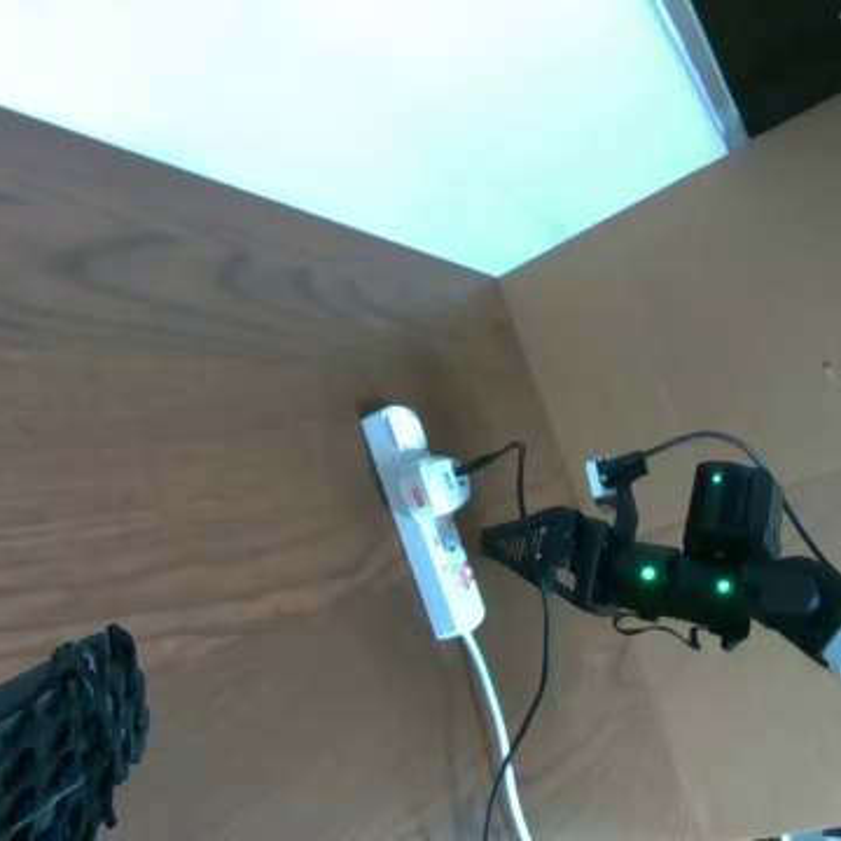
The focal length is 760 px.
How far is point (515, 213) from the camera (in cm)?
89.9
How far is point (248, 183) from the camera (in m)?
0.637
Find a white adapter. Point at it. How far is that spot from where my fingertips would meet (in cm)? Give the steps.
Where the fingertips would meet: at (503, 689), depth ~ 9.5 cm
White adapter: at (424, 487), depth ~ 63.1 cm
Forward = object depth - fingertip depth = 63.1 - 9.5 = 53.6 cm
Right of the fingertips ~ -7.1 cm
Down from the fingertips ~ 2.1 cm
Straight-line distance = sqrt(forward**2 + right**2 + down**2) = sqrt(53.6**2 + (-7.1)**2 + 2.1**2) = 54.1 cm
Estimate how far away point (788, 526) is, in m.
0.915
